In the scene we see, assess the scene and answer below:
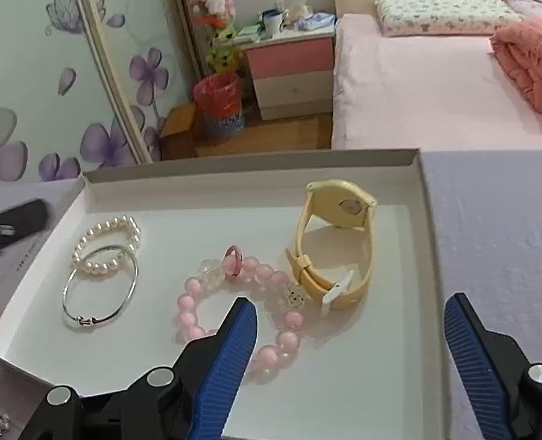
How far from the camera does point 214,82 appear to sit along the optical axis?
192.1 centimetres

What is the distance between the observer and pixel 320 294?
198mm

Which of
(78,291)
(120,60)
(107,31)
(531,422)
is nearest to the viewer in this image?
(531,422)

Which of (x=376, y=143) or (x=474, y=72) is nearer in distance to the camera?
(x=376, y=143)

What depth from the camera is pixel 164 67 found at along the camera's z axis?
5.898 feet

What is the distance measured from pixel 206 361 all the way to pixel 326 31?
1.82 meters

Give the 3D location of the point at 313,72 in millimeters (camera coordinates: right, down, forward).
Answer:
(190, -736, 1754)

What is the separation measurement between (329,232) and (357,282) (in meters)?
0.05

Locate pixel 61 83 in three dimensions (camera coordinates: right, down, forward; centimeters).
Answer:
(-78.8, -47.0, 113.5)

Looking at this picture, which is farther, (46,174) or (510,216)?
(46,174)

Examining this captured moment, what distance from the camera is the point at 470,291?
19.5cm

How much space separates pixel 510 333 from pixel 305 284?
0.392ft

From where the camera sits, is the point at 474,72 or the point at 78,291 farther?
the point at 474,72

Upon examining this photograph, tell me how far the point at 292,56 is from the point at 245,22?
483mm

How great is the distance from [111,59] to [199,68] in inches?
34.15

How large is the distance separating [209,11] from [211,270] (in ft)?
6.25

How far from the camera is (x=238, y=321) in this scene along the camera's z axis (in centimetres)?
10.6

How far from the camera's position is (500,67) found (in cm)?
104.7

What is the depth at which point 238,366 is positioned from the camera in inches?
3.91

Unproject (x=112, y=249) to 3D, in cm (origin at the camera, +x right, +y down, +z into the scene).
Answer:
(-13.8, 2.5, 30.0)

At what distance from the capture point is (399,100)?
1.00m

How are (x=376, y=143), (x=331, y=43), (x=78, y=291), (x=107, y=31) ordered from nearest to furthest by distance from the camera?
1. (x=78, y=291)
2. (x=376, y=143)
3. (x=107, y=31)
4. (x=331, y=43)

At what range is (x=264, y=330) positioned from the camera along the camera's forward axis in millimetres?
212
